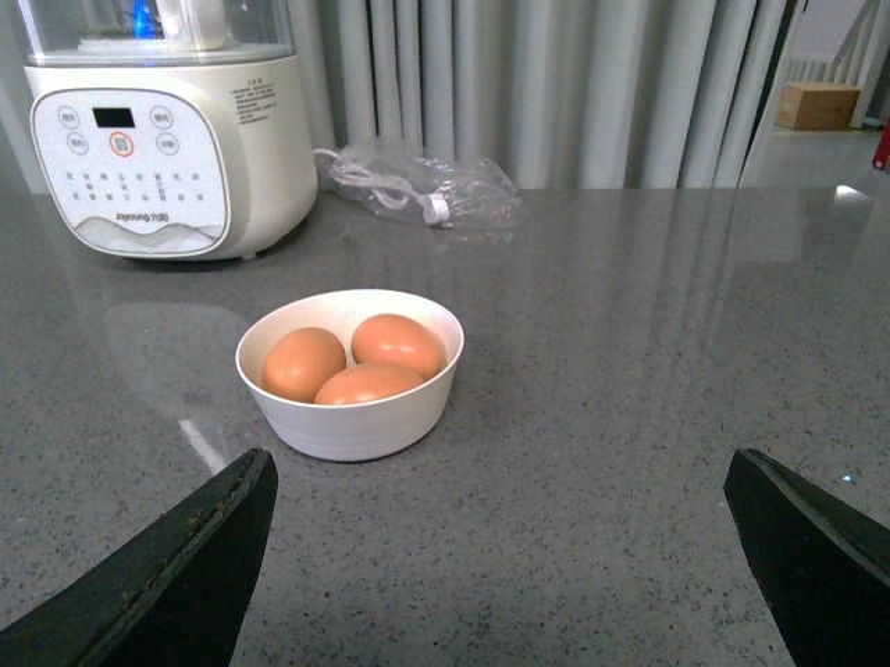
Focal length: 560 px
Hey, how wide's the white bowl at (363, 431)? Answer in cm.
10.5cm
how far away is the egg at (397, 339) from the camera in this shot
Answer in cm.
30.6cm
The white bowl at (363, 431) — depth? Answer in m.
0.255m
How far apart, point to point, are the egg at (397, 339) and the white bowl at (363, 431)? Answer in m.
0.067m
